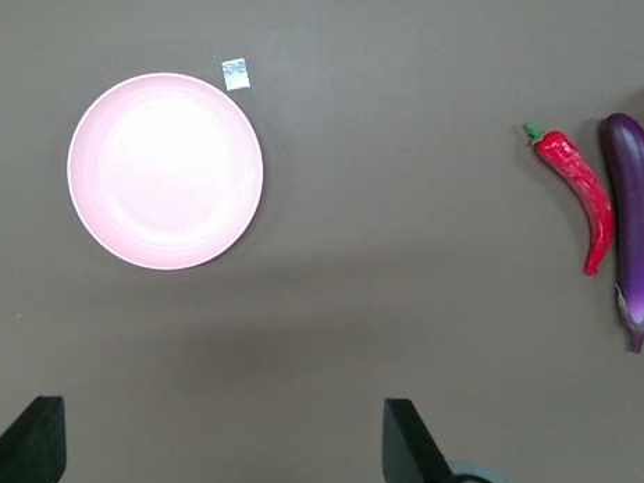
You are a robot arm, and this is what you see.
Ignoring left-right and up-down, how far ahead of the fingers along the tool axis is the pink plate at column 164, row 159? Round it. Spell it out.
=> forty centimetres
How far away from the fingertips is the small white tag? Round it. Spell it out.
=> forty-four centimetres
What lateral offset separates the pink plate from the gripper's fingertips? Round it. Spell it out.
=> left: nine centimetres
